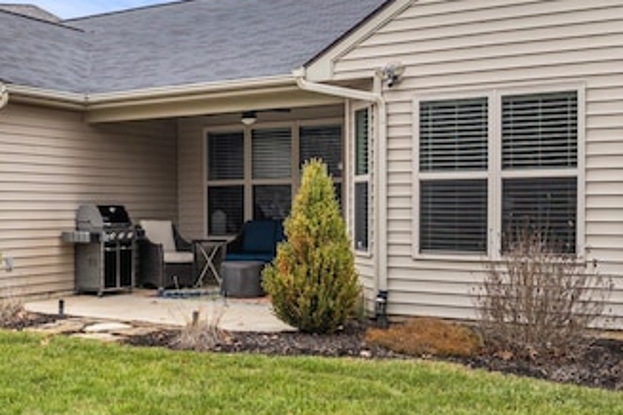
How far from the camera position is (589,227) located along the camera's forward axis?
693 centimetres

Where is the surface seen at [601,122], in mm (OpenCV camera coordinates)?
(2400, -722, 6849)

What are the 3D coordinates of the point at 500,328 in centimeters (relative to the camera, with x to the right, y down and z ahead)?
(139, 91, 609)

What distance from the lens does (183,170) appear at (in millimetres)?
11551

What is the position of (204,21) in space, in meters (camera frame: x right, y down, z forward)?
(-1.68, -2.94, 11.91)

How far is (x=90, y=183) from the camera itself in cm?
989

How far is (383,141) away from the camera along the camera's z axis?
7484 mm

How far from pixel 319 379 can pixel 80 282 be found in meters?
5.39

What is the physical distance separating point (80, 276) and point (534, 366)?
5.95 metres

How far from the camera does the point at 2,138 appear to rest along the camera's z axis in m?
8.57

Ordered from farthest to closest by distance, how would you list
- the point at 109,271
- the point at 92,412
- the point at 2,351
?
the point at 109,271
the point at 2,351
the point at 92,412

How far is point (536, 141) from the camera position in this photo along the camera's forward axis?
23.1 ft

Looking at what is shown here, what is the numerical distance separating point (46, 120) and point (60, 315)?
280cm

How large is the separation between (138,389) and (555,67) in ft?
14.9

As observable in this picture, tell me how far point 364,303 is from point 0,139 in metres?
4.55

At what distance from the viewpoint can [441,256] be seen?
732cm

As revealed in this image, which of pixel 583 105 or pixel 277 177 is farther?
pixel 277 177

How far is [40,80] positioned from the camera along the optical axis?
906 centimetres

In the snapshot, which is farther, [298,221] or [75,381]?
[298,221]

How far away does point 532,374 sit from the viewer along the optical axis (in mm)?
5547

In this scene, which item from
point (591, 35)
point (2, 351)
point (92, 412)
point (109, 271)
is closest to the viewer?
point (92, 412)

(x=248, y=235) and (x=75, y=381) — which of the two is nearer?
(x=75, y=381)

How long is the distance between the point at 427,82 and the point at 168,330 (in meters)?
3.32
